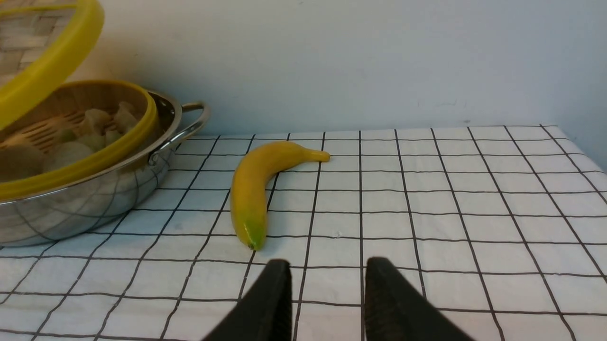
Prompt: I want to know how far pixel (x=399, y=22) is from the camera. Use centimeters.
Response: 49.4

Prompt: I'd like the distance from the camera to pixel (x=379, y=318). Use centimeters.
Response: 9.8

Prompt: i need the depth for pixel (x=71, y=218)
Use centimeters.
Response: 38.5

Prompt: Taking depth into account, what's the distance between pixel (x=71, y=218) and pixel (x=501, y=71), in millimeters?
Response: 491

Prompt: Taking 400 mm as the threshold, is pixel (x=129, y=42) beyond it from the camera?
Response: Yep.

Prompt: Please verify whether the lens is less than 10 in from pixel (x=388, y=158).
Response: Nope.

